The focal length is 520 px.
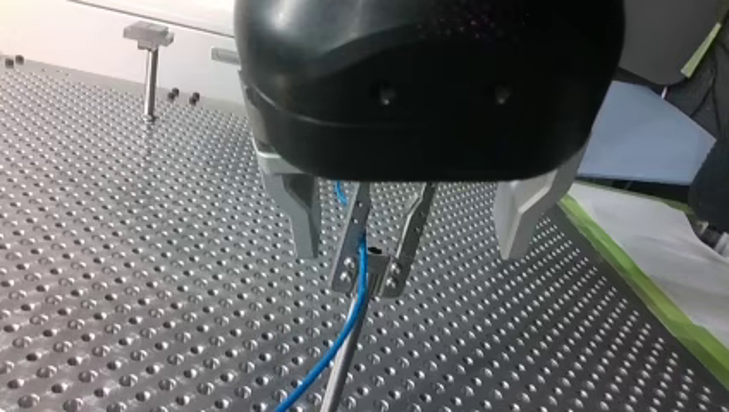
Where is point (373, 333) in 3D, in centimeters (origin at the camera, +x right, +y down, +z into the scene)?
(0.2, 7.9, 36.7)

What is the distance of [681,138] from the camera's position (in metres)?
1.102

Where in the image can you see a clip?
(379, 253)

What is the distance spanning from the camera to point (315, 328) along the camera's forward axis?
356mm

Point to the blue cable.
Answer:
(348,330)

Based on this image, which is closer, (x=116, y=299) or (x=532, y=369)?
(x=116, y=299)

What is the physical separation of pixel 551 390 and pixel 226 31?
42.59 inches

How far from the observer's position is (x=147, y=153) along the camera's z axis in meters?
0.549

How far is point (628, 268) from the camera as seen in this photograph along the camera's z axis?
0.587 meters

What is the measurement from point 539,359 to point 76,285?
1.058ft

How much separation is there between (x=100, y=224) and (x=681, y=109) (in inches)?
51.21

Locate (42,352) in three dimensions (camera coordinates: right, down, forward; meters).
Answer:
(-0.176, 0.070, 0.281)

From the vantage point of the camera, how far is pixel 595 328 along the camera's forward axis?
0.450m

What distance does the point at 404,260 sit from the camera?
0.212m

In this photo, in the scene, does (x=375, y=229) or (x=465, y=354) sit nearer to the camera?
(x=465, y=354)

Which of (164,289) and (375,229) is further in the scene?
(375,229)

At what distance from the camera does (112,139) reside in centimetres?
56.1

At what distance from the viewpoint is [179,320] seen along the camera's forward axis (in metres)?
0.330

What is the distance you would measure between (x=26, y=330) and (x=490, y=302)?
0.331m
